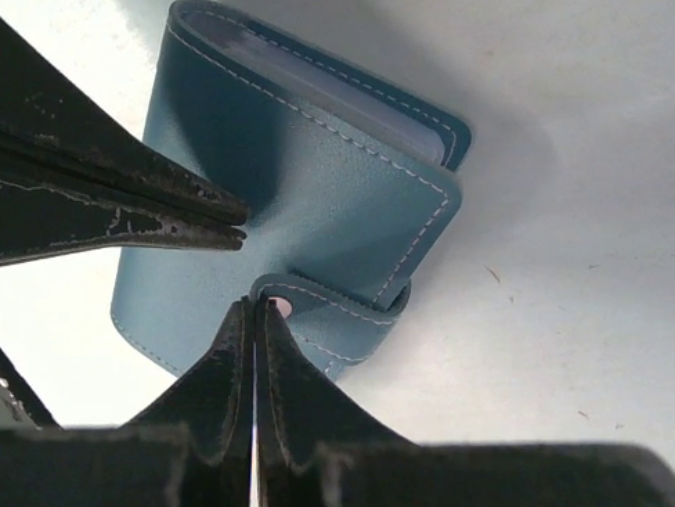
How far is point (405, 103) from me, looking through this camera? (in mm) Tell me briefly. About 135 mm.
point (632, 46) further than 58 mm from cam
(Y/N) Y
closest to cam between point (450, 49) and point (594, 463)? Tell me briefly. It looks like point (594, 463) is nearer.
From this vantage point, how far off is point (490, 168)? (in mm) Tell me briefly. Somewhere near 140 mm.
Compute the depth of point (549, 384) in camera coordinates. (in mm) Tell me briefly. That's 168 mm.
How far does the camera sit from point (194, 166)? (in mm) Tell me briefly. Looks like 135 mm.
